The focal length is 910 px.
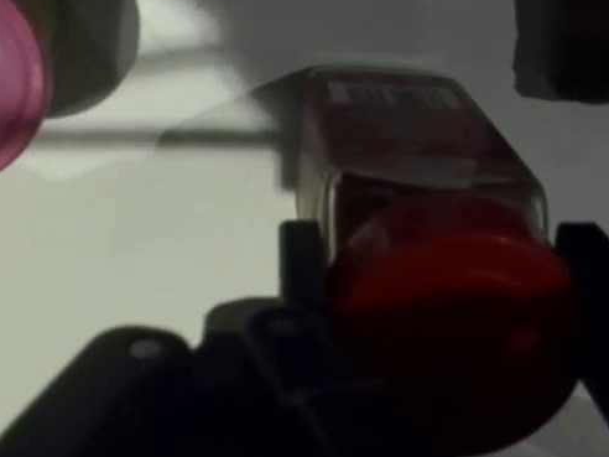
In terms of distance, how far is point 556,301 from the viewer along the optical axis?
142mm

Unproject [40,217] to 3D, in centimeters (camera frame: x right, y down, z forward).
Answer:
(-7.5, -0.3, 25.6)

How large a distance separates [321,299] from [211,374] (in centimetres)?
2.3

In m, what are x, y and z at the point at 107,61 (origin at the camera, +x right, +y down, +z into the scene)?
(-0.053, -0.045, 0.238)

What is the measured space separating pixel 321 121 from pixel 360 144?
0.058 feet

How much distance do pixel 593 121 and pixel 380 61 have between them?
2.50 inches

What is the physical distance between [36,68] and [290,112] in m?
0.082

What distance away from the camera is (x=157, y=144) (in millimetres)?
249

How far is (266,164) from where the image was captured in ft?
0.833

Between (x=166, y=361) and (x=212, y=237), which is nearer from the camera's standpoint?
(x=166, y=361)

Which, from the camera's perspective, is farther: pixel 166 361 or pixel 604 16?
pixel 604 16

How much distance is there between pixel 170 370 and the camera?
0.116m

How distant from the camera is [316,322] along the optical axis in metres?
0.128

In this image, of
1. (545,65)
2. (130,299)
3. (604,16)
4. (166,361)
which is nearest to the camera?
(166,361)

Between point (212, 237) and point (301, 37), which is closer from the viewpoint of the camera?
point (301, 37)

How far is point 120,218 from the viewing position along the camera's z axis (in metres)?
0.258

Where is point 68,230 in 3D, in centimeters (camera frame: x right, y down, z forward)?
(-6.7, 0.1, 25.8)

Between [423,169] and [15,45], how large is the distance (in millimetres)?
87

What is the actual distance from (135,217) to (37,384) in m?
0.064

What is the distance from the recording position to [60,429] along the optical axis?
0.103 metres

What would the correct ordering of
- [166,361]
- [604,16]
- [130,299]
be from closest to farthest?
[166,361] → [604,16] → [130,299]

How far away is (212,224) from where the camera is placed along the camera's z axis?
0.261 metres

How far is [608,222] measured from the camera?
0.269 metres
